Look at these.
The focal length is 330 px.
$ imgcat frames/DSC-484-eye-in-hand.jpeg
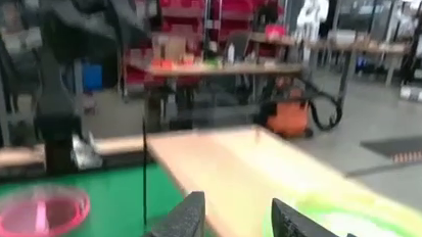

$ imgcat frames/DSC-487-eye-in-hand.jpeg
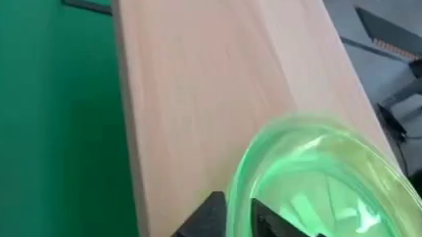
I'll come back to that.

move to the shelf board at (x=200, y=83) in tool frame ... left by 1.1 cm, up by 2.6 cm and forward by 7.3 cm
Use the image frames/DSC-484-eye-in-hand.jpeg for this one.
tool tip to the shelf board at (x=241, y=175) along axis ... 25.5 cm
